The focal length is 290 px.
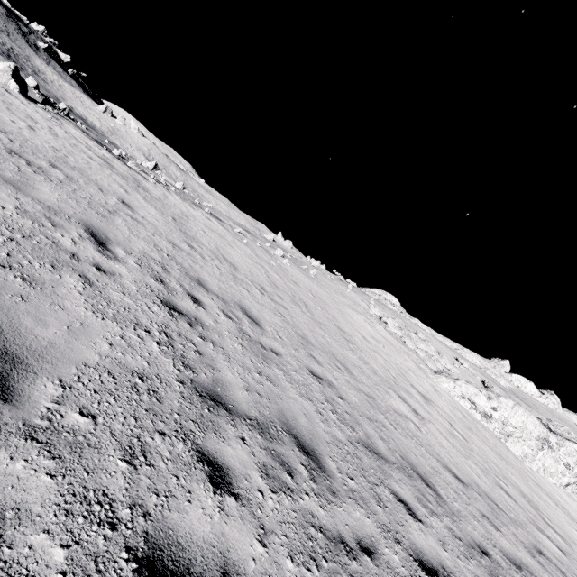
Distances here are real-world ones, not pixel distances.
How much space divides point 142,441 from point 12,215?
443 cm

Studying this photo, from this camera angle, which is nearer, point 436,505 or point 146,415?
point 146,415

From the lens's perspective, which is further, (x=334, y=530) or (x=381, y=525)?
(x=381, y=525)

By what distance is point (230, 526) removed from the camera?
2.71 m

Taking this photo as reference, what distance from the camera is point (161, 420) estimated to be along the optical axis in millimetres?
3205

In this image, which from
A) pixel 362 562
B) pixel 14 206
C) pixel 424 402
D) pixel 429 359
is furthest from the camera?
pixel 429 359

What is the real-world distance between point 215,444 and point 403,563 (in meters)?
3.14

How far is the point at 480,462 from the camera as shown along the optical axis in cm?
1126

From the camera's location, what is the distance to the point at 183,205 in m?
15.9

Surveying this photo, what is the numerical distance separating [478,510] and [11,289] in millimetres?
10734

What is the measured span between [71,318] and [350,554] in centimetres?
444

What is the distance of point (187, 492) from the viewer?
2709 mm

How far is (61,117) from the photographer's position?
16891mm

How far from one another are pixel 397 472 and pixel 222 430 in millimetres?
4527

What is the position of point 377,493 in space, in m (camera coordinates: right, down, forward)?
(1.53, 3.53, 4.96)

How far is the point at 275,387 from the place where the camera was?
5703 mm

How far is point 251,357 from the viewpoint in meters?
6.08

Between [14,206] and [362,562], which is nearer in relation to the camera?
[362,562]

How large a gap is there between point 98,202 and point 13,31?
10601 cm

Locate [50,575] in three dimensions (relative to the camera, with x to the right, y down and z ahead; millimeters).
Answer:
(-1406, 1700, 1708)

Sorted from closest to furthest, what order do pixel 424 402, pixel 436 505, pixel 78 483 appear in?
1. pixel 78 483
2. pixel 436 505
3. pixel 424 402

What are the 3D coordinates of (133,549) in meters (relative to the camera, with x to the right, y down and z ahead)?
(-1.11, 1.87, 2.07)

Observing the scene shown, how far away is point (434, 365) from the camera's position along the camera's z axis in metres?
19.4
